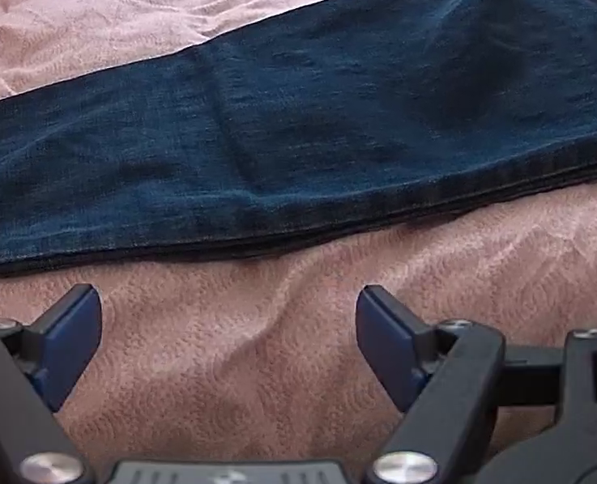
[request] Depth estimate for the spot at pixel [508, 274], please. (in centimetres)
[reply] Approx. 25.9 cm
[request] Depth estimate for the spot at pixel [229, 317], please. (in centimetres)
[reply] Approx. 25.4 cm
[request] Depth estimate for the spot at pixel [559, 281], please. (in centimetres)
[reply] Approx. 25.8 cm
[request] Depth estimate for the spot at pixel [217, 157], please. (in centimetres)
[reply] Approx. 30.9 cm
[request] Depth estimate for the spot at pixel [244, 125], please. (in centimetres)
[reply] Approx. 32.2 cm
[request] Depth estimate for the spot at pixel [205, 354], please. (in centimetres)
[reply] Approx. 24.4 cm
